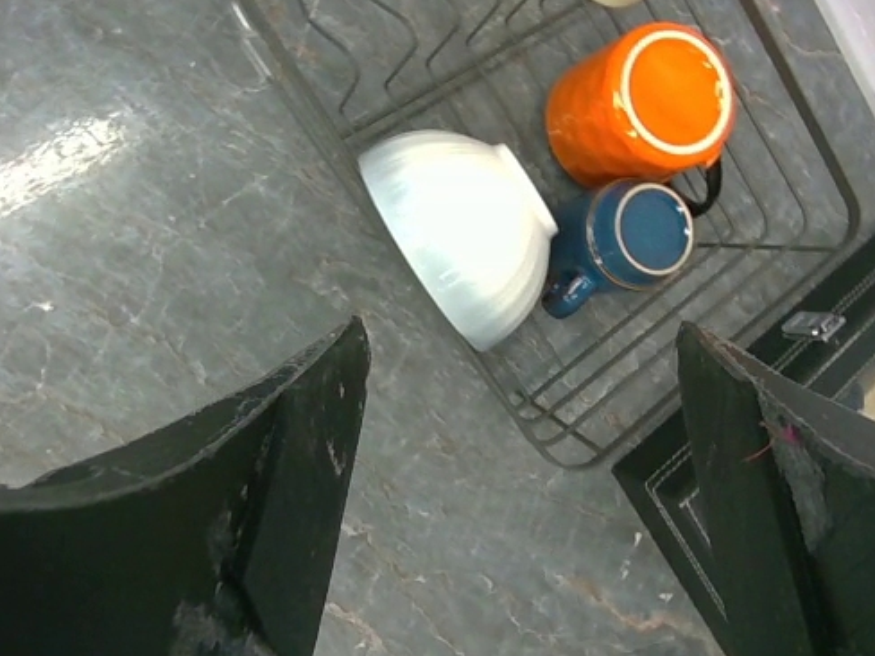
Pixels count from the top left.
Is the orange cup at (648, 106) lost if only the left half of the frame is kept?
yes
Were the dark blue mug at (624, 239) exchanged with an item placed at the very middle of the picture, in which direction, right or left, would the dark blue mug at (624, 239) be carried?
left
